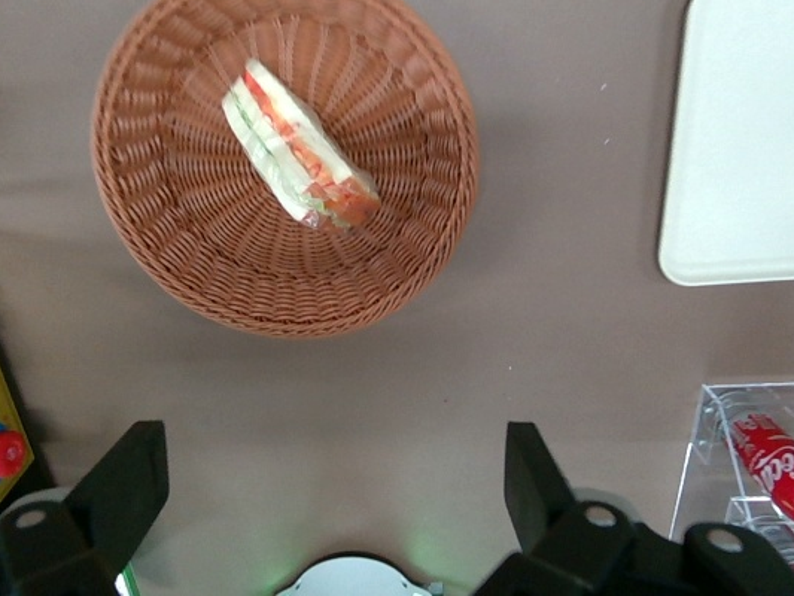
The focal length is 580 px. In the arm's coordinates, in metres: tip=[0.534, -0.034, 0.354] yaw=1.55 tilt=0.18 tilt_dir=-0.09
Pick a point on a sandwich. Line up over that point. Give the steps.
Sandwich: at (298, 146)
Spot straight below the gripper: (368, 196)
Error right in the image ≈ -0.046 m
Error up in the image ≈ 0.037 m
Image right, in the arm's axes = (cos(yaw), sin(yaw)) = (cos(1.55), sin(1.55)) = (0.021, 1.000)
Image up, in the arm's axes = (-sin(yaw), cos(yaw)) = (-1.000, 0.021)
Move = error right × image right + error up × image up = -0.046 × (0.021, 1.000) + 0.037 × (-1.000, 0.021) = (-0.038, -0.045) m
Target = tip + move = (0.534, -0.034) + (-0.038, -0.045) = (0.496, -0.079) m
Distance to move = √((-0.038)² + (-0.045)²) = 0.059 m
Lined up before moving (within 0.02 m)? 0.059 ≥ 0.02, so no
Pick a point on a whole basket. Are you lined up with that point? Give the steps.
Whole basket: at (143, 209)
Spot straight below the gripper: (368, 196)
Error right in the image ≈ -0.186 m
Error up in the image ≈ -0.024 m
Image right, in the arm's axes = (cos(yaw), sin(yaw)) = (cos(1.55), sin(1.55)) = (0.021, 1.000)
Image up, in the arm's axes = (-sin(yaw), cos(yaw)) = (-1.000, 0.021)
Move = error right × image right + error up × image up = -0.186 × (0.021, 1.000) + (-0.024) × (-1.000, 0.021) = (0.020, -0.187) m
Target = tip + move = (0.534, -0.034) + (0.020, -0.187) = (0.554, -0.221) m
Distance to move = √(0.020² + (-0.187)²) = 0.188 m
Lined up (within 0.02 m)? 0.188 ≥ 0.02, so no
